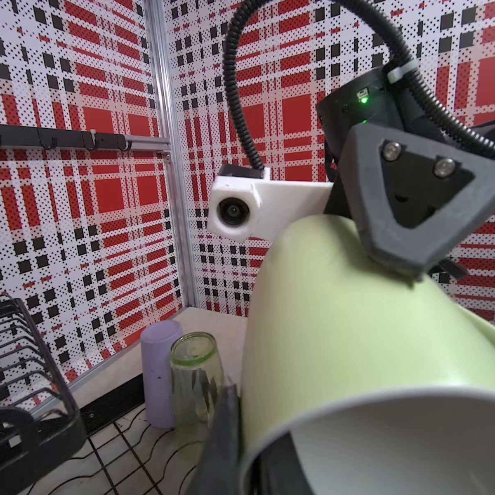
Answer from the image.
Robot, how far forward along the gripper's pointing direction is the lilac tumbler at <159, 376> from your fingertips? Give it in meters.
I'd say 0.22 m.

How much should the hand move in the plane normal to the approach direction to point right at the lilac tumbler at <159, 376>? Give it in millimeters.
The in-plane displacement from the gripper axis to the lilac tumbler at <159, 376> amounts to 128 mm to the left and 260 mm down.

